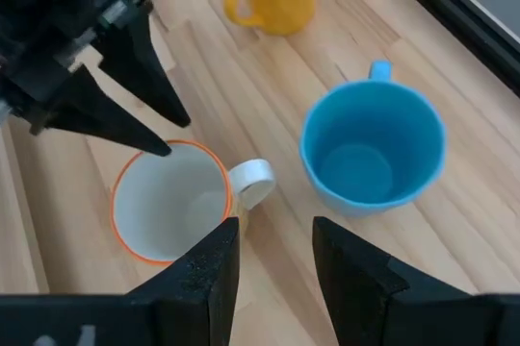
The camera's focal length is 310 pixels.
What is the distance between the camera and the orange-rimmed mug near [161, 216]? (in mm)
It's about 249 millimetres away.

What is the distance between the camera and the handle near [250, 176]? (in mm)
It's about 212 millimetres away.

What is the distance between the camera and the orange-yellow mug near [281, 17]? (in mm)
It's about 319 millimetres away.

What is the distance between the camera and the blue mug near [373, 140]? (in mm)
It's about 273 millimetres away.

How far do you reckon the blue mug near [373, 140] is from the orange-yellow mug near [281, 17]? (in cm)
Just about 15.9 centimetres.

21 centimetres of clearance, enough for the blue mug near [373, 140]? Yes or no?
Yes

